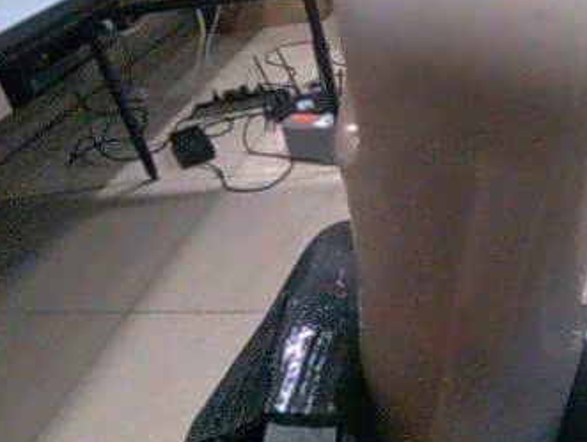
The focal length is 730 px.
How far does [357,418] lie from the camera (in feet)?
0.211

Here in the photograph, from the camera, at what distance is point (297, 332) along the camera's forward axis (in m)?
0.066

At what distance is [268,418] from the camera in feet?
0.202

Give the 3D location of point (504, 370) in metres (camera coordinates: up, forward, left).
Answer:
(-0.012, 0.055, -0.016)

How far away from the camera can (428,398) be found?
0.193 feet

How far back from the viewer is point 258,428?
0.061m

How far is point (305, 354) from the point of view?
6.5cm

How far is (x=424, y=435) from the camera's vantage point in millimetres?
62

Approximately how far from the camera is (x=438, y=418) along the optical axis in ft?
0.196

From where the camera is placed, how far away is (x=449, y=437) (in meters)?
0.061
